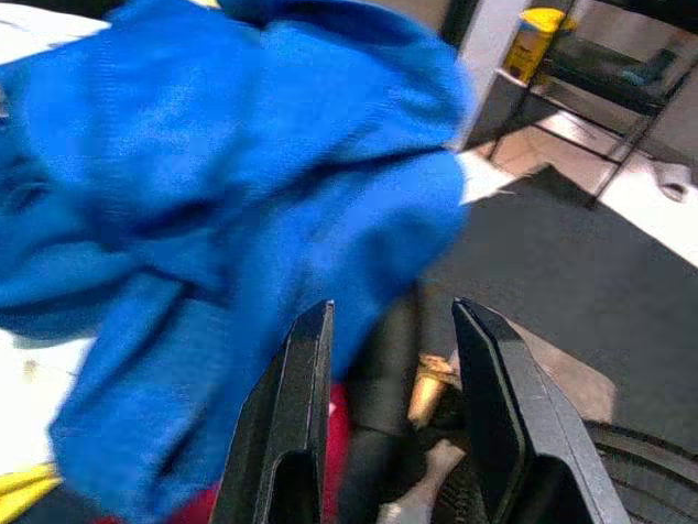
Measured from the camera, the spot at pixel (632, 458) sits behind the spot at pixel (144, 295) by 184 millimeters.
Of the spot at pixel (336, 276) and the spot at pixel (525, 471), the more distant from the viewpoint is the spot at pixel (336, 276).
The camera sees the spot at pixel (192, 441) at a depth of 132 millimeters.
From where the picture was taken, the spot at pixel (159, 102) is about 147 millimeters away.
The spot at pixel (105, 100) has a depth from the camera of 144 millimeters.
